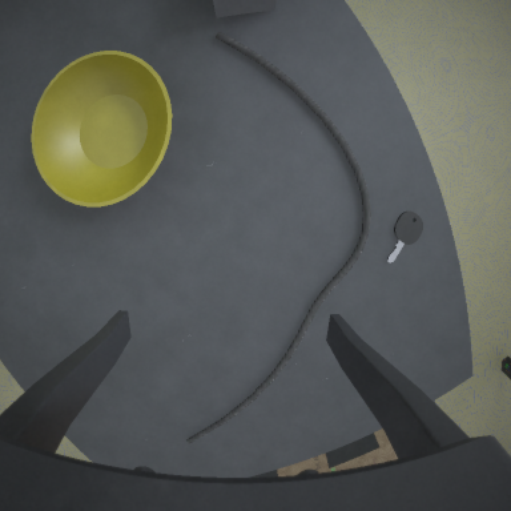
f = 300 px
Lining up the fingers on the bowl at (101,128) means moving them 104 millimetres left and 122 millimetres up.
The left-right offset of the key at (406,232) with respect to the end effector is 151 millimetres right.
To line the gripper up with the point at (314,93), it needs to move 66 millimetres right.
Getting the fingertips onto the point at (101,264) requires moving 113 millimetres left, 6 millimetres up and 100 millimetres forward.
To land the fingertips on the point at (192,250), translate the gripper 30 millimetres left, 19 millimetres up and 96 millimetres forward.
